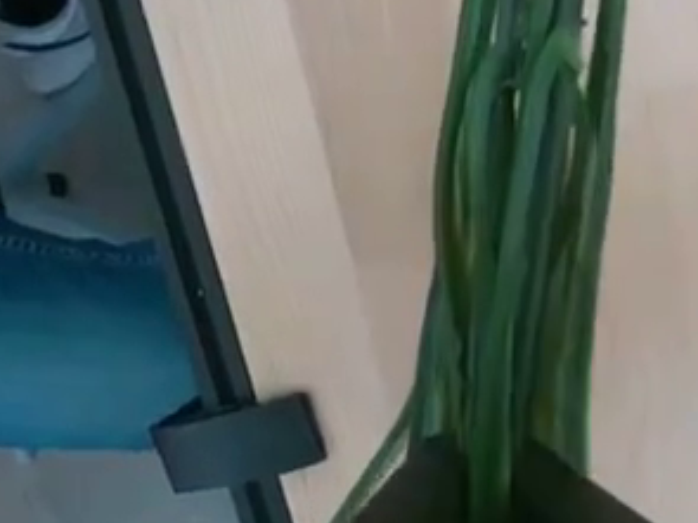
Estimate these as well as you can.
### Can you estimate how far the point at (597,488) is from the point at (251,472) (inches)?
approx. 7.2 inches

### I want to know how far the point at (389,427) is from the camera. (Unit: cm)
approx. 24.3 centimeters

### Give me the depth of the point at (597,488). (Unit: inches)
approx. 3.2 inches

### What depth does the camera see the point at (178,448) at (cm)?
approx. 25.6 centimeters

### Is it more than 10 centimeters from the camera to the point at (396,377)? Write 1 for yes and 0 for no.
1

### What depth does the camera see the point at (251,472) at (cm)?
approx. 24.9 centimeters

